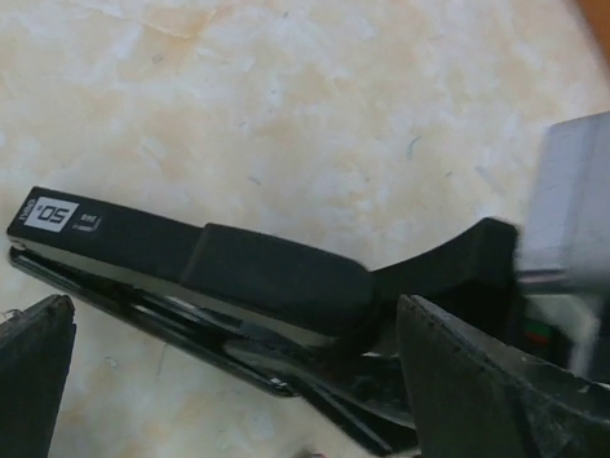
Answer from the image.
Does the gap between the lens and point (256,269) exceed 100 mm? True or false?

True.

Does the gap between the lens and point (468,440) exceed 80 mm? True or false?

True.

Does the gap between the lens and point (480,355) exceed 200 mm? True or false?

False.

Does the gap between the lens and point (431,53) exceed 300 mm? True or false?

True.

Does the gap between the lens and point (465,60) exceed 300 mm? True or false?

True.

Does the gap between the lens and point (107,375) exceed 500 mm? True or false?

False.

